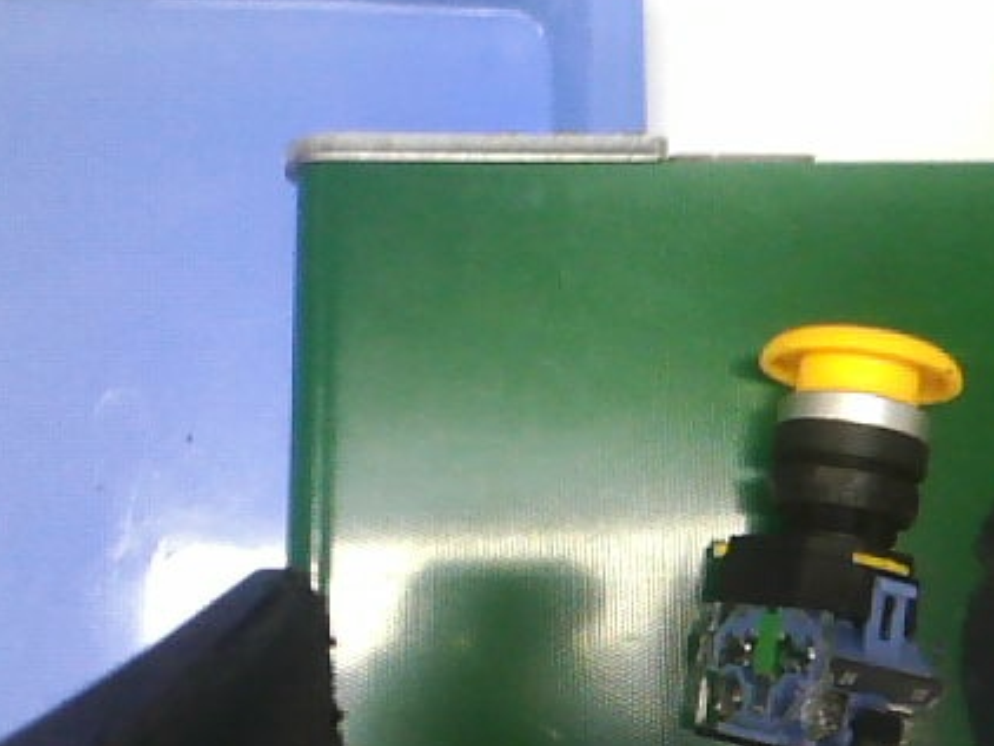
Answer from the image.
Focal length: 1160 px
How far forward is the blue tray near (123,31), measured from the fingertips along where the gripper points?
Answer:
approx. 21.1 centimeters
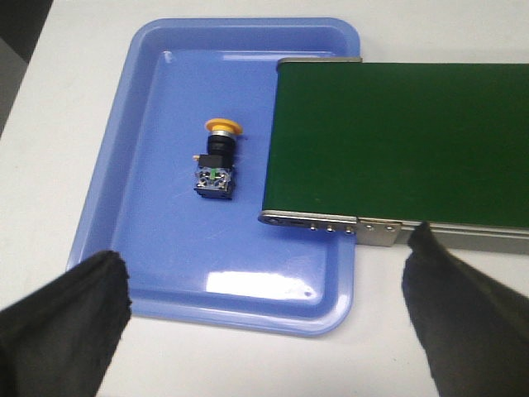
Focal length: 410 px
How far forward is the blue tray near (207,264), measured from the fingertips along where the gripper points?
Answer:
approx. 23.8 centimeters
